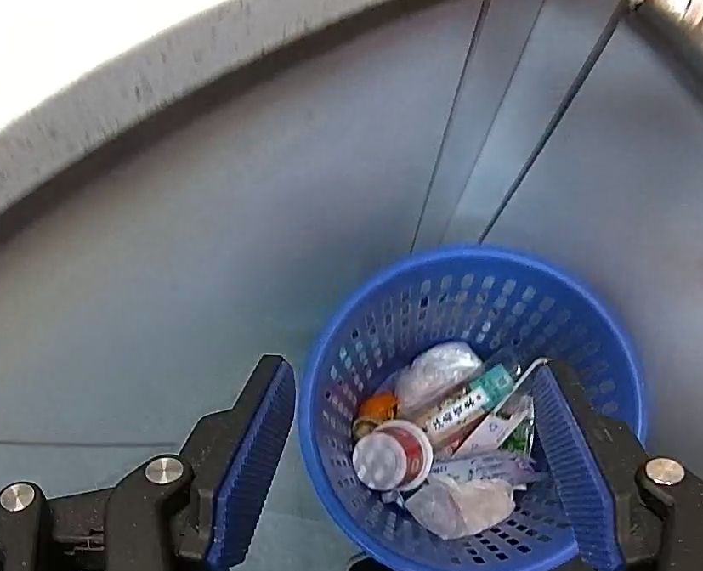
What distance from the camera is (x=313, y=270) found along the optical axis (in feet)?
1.458

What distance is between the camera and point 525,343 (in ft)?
1.570

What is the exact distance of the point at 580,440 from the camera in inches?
3.40

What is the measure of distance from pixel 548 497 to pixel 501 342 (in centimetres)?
16.5

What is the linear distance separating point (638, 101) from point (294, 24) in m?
0.192

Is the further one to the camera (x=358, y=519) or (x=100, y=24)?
(x=358, y=519)

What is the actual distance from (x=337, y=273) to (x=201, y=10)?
1.218 ft

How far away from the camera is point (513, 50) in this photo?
0.292 metres

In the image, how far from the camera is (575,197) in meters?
0.341

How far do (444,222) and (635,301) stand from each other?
0.834ft

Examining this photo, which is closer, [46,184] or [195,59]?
[195,59]

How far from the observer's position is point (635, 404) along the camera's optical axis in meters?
0.335

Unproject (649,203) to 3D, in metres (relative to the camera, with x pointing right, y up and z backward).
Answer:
(0.176, 0.047, -0.273)

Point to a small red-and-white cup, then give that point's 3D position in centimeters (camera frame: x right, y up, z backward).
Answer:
(393,455), at (3.5, -15.5, -46.0)

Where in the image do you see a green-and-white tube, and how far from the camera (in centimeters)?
(467,395), 48.7 centimeters

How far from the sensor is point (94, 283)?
0.252 meters

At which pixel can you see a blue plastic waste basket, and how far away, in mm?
(588, 313), 368 mm

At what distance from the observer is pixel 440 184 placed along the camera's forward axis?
44.9cm

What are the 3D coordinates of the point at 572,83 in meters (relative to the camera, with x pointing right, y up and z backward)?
(0.131, 0.120, -0.277)

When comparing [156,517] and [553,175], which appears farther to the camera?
[553,175]
